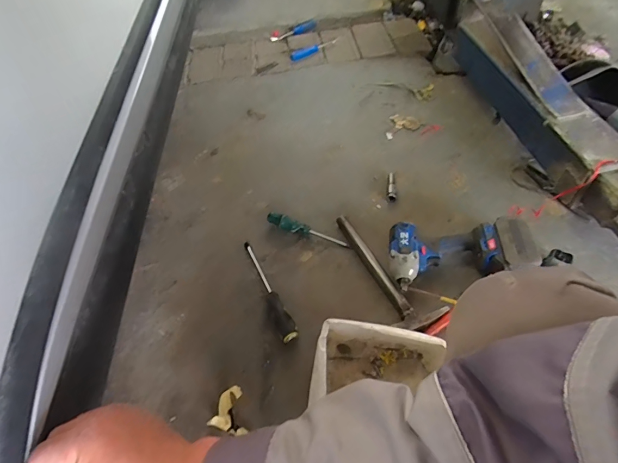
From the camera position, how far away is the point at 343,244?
2.681ft

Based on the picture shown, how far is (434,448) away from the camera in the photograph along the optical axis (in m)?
0.242

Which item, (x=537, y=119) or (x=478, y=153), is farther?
(x=478, y=153)

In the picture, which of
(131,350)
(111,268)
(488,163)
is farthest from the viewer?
(488,163)

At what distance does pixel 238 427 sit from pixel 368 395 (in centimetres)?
41.6

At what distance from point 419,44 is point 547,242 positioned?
792 mm

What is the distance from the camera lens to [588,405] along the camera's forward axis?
180mm

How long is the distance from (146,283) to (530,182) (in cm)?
84.4

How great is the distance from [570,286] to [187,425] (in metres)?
0.581

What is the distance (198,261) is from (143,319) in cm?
15.5

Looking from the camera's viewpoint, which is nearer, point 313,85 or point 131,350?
point 131,350

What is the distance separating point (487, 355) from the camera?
0.234m

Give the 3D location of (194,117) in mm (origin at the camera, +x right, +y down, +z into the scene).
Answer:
(-330, -330, 1138)

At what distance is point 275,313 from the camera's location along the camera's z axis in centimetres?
72.5

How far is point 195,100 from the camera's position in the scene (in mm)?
1190

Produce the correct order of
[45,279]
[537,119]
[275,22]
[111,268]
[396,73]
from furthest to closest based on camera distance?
[275,22], [396,73], [537,119], [111,268], [45,279]

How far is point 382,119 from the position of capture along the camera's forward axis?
1.055 meters

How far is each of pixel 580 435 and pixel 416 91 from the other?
41.67 inches

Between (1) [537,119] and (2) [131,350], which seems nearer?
(2) [131,350]

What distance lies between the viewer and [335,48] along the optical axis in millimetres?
1302

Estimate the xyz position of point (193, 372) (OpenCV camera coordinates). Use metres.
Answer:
(-0.202, 0.246, 0.689)

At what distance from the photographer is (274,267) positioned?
0.810 m

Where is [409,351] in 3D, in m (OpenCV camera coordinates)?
(0.169, 0.201, 0.662)
